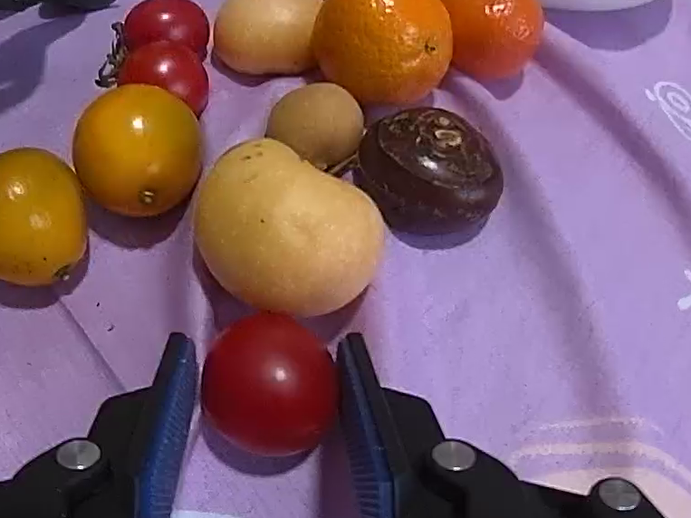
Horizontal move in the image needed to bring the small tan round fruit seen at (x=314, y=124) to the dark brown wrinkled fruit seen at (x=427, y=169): right.
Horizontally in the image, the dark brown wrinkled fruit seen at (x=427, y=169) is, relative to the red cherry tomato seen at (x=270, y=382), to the right.
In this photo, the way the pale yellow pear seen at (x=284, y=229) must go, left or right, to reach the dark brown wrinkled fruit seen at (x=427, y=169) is right.
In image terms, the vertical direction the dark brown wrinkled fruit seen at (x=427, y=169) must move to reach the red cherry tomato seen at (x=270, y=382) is down.
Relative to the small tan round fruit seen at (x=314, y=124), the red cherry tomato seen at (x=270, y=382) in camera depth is closer.
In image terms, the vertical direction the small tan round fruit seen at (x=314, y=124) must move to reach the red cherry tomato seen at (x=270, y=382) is down.
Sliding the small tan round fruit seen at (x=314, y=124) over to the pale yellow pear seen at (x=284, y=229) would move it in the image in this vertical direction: down.
